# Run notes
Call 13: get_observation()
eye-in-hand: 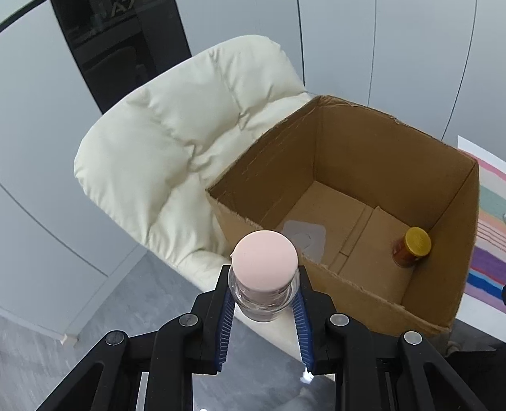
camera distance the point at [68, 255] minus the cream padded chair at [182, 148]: 262 mm
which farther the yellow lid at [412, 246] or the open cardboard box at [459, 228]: the yellow lid
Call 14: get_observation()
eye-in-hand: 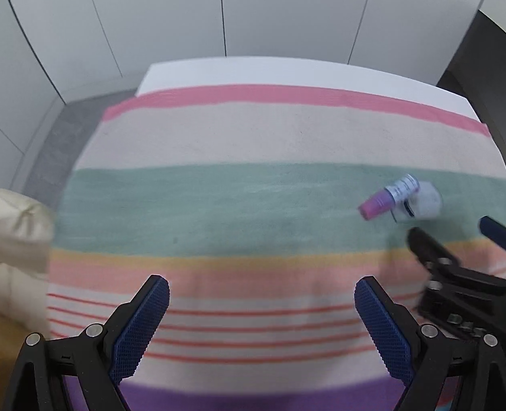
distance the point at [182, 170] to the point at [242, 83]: 134 mm
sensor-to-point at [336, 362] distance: 151 mm
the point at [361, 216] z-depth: 200 mm
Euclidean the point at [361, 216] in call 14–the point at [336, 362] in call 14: 123 mm
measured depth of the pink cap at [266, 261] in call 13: 89 mm
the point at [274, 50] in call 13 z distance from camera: 474 mm
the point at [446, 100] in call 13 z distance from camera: 851 mm
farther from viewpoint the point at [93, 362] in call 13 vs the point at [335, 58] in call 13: the point at [335, 58] in call 13
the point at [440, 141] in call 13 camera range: 287 mm
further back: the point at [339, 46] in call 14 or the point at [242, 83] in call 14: the point at [339, 46] in call 14
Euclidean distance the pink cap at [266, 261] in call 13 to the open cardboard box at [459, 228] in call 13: 317 mm
